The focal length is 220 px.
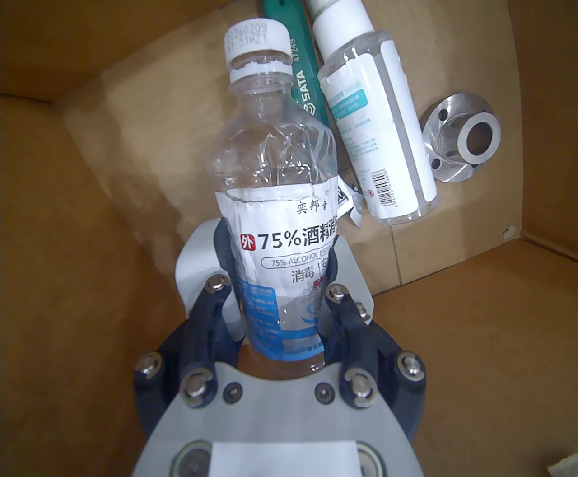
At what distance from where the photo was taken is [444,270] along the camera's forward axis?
0.177m

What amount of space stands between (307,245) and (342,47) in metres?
0.097

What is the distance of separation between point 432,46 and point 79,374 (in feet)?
0.835

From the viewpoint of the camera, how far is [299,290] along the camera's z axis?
0.101m

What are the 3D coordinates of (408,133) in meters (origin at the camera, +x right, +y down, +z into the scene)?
(0.064, -0.054, 0.106)

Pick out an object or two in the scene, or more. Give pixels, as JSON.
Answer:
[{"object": "clear bottle", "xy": [271, 149]}, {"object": "cardboard box", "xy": [89, 225]}]

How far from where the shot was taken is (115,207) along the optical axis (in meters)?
0.145

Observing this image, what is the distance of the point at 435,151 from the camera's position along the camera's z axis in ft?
0.453

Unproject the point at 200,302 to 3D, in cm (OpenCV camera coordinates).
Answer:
(-3.1, 2.4, 8.1)

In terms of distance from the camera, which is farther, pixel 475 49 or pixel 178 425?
pixel 475 49

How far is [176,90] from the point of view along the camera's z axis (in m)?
0.121

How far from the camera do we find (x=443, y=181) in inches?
5.76

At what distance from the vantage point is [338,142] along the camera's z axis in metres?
0.140

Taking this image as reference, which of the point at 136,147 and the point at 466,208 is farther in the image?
the point at 466,208

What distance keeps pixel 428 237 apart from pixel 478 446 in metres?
0.131

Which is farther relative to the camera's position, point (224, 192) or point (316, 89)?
point (316, 89)

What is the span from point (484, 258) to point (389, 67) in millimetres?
170

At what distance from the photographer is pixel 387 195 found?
0.120 m
